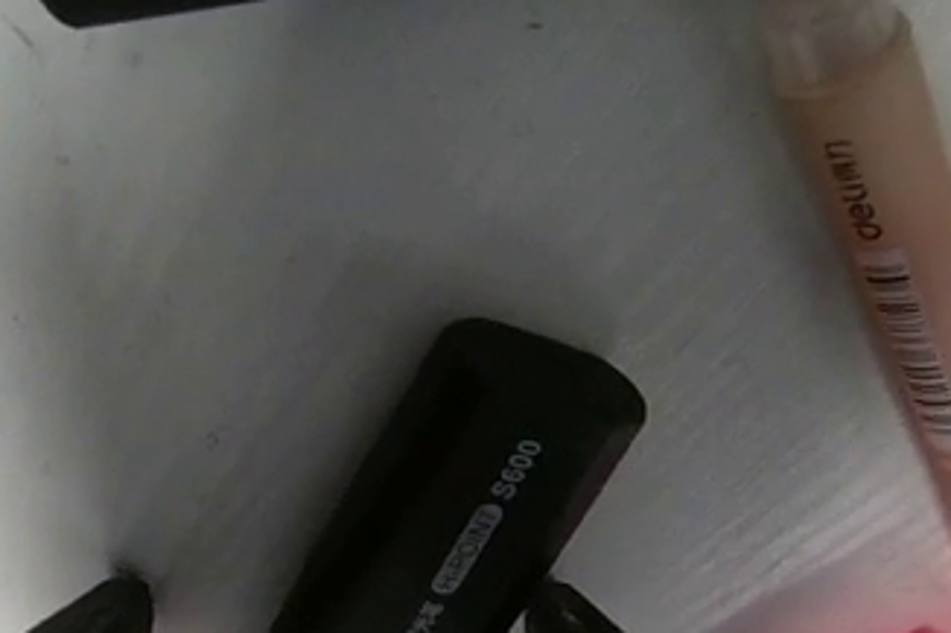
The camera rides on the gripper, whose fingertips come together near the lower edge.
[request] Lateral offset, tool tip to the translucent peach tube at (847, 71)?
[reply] Right: 0.045 meters
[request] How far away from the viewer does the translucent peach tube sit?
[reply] 0.095 meters
